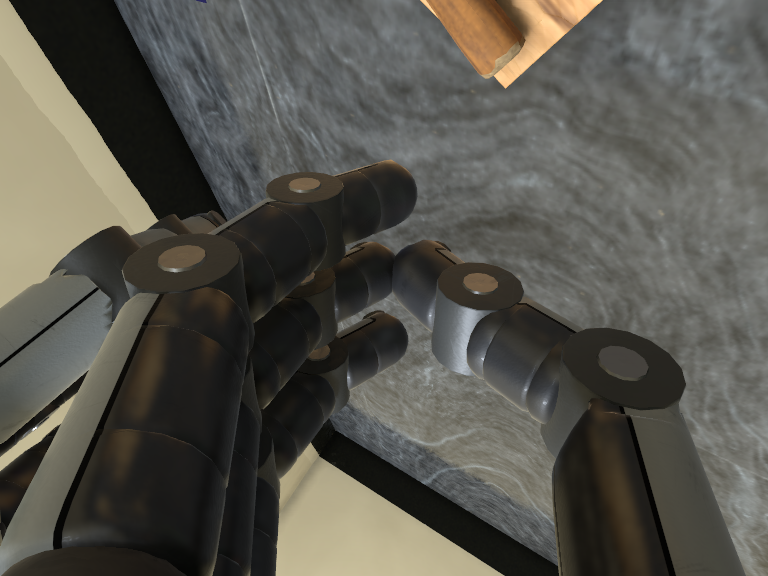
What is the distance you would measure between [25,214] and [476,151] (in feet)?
1.762

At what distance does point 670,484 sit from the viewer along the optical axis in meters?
0.069

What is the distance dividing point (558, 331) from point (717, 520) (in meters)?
0.040

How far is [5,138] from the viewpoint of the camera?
54.9 cm

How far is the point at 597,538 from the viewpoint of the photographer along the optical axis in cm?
6.7

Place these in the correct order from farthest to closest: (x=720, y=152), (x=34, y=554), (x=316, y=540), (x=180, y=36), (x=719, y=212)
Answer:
(x=316, y=540) > (x=180, y=36) > (x=719, y=212) > (x=720, y=152) > (x=34, y=554)

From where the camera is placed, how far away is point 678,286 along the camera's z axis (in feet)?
1.469

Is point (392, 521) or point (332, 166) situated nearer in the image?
point (332, 166)

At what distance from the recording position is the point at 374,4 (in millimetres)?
399

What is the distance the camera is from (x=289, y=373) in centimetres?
10.4

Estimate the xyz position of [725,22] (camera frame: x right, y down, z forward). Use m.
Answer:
(0.195, -0.151, 0.284)

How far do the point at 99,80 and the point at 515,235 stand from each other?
531mm

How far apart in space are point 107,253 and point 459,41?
27.1cm

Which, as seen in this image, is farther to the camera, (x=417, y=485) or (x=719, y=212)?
(x=417, y=485)

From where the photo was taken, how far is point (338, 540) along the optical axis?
1.647 metres

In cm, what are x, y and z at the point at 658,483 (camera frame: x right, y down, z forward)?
(3.8, 2.7, 6.9)

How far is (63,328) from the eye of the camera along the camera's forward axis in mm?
113

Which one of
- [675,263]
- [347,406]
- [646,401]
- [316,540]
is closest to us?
[646,401]

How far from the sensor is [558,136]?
1.308 ft

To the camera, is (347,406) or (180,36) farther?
(347,406)

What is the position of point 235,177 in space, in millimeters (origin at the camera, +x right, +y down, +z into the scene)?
(-226, -168, 758)

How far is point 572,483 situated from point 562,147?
0.377 metres

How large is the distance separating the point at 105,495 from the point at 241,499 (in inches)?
1.30
